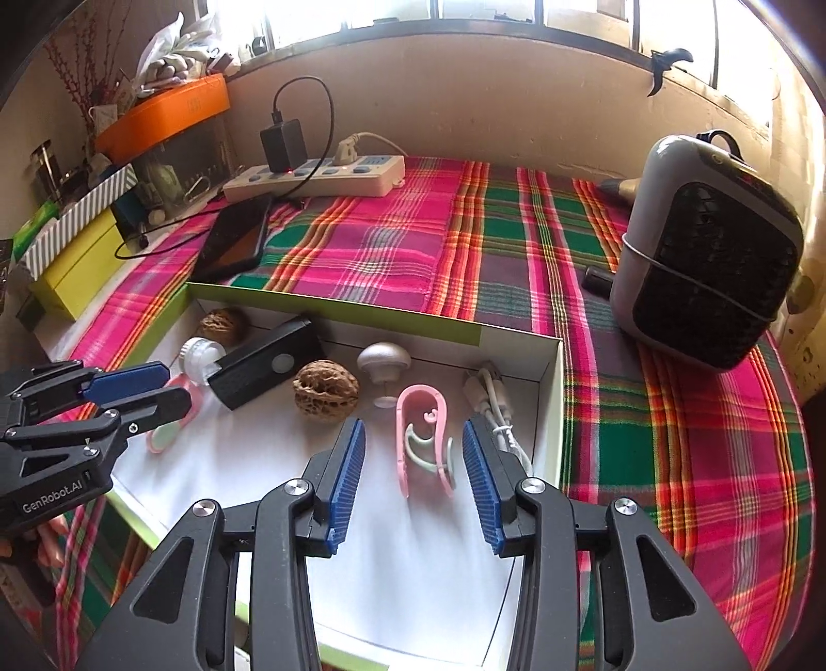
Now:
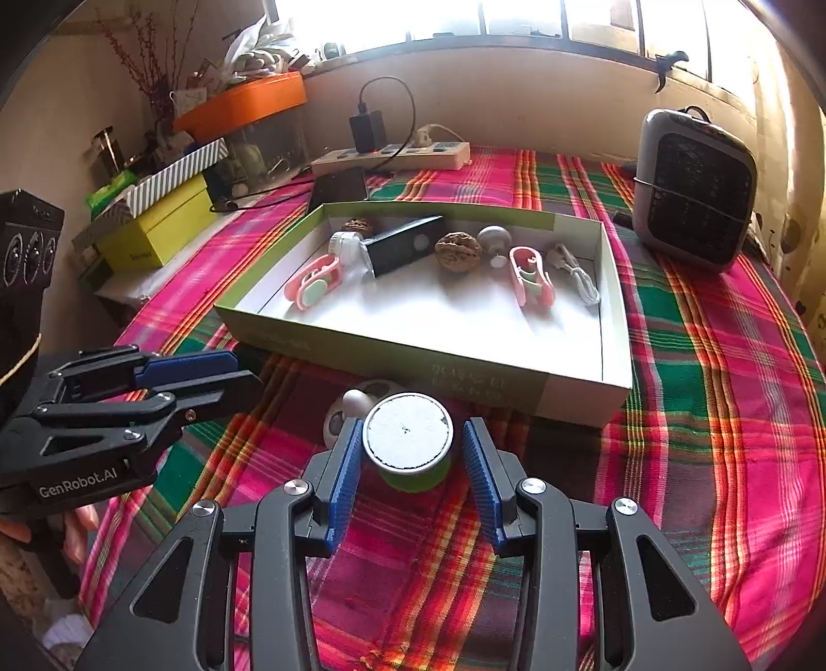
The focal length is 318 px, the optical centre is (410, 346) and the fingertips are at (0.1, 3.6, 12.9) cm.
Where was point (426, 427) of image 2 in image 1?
out of view
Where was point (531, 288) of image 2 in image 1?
[421, 473]
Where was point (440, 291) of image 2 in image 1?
[302, 447]
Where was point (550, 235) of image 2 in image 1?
[472, 352]
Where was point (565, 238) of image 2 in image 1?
[495, 356]
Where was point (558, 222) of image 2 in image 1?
[486, 335]
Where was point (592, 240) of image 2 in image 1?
[540, 359]
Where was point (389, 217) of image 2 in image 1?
[259, 309]
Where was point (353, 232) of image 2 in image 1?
[208, 341]
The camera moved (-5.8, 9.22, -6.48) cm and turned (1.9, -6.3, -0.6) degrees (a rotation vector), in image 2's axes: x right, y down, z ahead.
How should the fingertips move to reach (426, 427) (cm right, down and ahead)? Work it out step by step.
Same point in image 1: out of view, so can't triangulate
Depth ≈ 11.6 cm
Right of the camera = (x − centre x) × depth ÷ focal length = (426 − 410) × 11.6 ÷ 318 = 0.6 cm
Down from the camera = (y − centre y) × depth ÷ focal length = (427 − 346) × 11.6 ÷ 318 = 3.0 cm
Offset = (right, down, depth) − fingertips = (0.6, 3.0, 11.6) − (0.1, 3.6, 12.9) = (0.5, -0.6, -1.3) cm
Is that point where the fingertips would close? yes
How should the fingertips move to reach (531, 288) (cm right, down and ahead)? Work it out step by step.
Same point in image 1: (421, 473)
Lens distortion: small
Without the rotation = (421, 473) rotated by (-1.9, 6.3, 0.6) degrees = (455, 487)
Shift in y = 487 − 288 = 199 px
Pixels from centre = 487 − 346 = 141 px
Depth = (focal length × move down − pixels from centre × move ahead) ÷ shift = (318 × 9.22 − 141 × (-6.48)) ÷ 199 = (2931.96 − (-913.68)) ÷ 199 = 3845.64 ÷ 199 = 19.3 cm
Right of the camera ≈ 7.8 cm
Down from the camera ≈ -3.7 cm
Offset = (right, down, depth) − fingertips = (7.8, -3.7, 19.3) − (0.1, 3.6, 12.9) = (7.7, -7.3, 6.4) cm
Is that point where the fingertips would close? no
